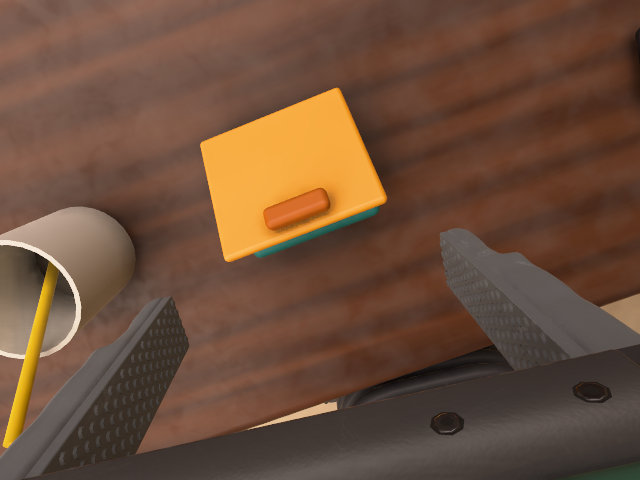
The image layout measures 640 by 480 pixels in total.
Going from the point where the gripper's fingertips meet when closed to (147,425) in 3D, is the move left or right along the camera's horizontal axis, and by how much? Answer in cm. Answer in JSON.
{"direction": "left", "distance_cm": 5.0}

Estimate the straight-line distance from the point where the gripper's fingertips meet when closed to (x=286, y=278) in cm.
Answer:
31.2

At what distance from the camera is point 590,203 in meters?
0.48

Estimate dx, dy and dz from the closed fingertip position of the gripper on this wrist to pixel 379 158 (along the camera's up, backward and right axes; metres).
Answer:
(0.104, -0.275, 0.065)

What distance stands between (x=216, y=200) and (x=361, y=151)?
121mm

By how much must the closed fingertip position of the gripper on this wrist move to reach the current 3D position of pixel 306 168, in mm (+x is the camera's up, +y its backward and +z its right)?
(77, -166, -7)

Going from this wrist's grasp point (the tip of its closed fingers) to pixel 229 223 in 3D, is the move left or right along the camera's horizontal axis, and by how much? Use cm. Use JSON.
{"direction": "left", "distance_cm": 6.6}

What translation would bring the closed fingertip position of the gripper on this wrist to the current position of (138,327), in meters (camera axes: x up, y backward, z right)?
(-0.010, 0.027, -0.060)

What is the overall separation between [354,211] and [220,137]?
0.14m

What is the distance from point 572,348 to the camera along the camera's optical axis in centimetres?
9.1

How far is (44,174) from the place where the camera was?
0.46 m

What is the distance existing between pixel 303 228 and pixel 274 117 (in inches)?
4.35

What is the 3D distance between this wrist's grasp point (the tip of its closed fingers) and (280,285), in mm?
316

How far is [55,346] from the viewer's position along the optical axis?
1.223 feet

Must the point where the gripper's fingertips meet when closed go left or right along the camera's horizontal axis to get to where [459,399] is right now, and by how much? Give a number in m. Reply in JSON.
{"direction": "right", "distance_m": 0.025}

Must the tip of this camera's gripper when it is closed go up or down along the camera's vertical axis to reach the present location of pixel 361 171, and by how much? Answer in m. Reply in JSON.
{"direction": "up", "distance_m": 0.072}

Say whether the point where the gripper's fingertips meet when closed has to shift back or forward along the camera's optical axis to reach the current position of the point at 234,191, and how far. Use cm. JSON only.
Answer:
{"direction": "forward", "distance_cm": 17.3}

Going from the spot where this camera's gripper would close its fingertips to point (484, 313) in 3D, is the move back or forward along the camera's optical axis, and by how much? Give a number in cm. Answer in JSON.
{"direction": "back", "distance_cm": 4.3}

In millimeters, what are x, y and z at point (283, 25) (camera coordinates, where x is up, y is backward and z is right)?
(201, -422, -34)

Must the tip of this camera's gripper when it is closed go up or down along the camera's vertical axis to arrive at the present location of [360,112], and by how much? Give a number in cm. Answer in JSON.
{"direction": "up", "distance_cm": 14.8}
